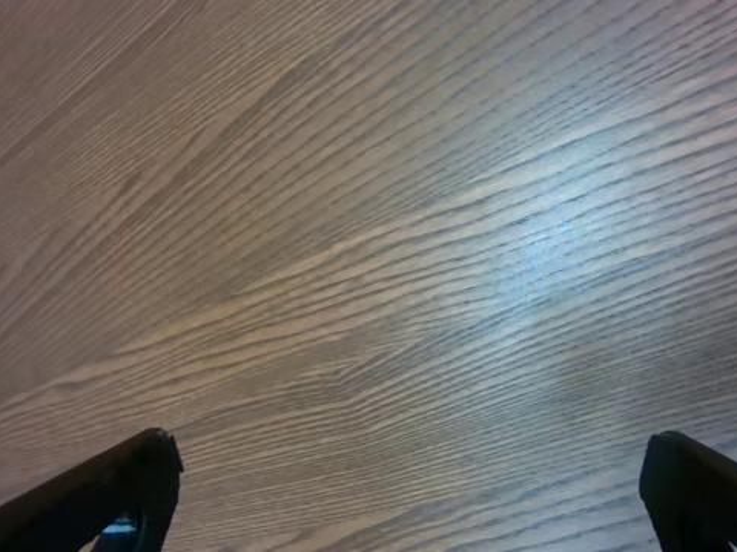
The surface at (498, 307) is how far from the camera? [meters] 0.265 meters.
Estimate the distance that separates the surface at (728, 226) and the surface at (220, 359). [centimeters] 31.5 centimeters.
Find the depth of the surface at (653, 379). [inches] 9.0 inches.
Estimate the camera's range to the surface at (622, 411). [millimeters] 236 millimeters.
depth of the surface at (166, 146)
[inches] 15.0 inches.
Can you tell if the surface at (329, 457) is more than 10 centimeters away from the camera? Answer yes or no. Yes.
